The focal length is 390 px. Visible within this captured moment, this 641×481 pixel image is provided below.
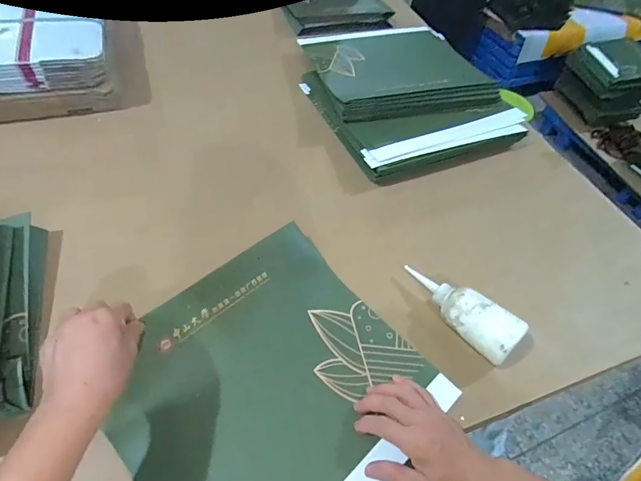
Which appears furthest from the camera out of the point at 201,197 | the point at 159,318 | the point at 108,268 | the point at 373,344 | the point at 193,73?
the point at 193,73

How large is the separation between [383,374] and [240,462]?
18.9cm

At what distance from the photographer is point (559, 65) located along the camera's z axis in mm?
1643

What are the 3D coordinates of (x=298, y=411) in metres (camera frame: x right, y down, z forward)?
(-0.027, 0.203, 0.464)

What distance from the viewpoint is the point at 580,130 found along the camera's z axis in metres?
1.645

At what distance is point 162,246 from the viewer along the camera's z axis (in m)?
0.593

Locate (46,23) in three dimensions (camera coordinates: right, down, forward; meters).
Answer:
(-0.488, -0.386, 0.696)

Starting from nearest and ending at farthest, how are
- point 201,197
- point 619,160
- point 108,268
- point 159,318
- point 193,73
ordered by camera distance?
point 159,318 < point 108,268 < point 201,197 < point 193,73 < point 619,160

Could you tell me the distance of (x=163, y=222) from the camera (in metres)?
0.622

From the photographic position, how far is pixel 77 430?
30.4cm

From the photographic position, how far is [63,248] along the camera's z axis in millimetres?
560

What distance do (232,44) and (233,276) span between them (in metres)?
0.659

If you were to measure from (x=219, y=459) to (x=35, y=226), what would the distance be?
1.329 ft

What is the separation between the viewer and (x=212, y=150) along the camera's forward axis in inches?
26.86

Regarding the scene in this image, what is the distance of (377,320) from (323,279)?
91mm

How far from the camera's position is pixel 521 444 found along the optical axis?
1.069 m

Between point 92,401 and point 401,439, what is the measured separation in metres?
0.289

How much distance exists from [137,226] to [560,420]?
1.207 m

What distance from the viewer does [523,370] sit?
0.499 meters

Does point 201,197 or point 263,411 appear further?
point 201,197

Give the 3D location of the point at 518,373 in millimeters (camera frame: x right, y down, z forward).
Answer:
(252, 169, 498)

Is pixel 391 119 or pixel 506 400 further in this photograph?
pixel 391 119

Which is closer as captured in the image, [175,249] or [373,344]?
[373,344]
